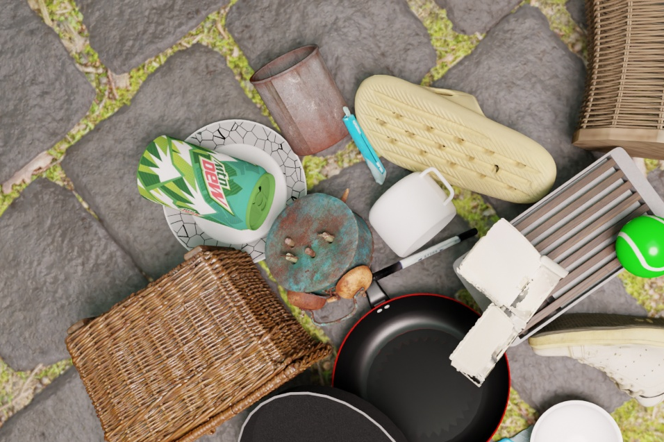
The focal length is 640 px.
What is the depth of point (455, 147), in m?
0.743
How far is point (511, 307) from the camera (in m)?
0.579
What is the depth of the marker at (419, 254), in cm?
78.7
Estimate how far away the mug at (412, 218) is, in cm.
76.8
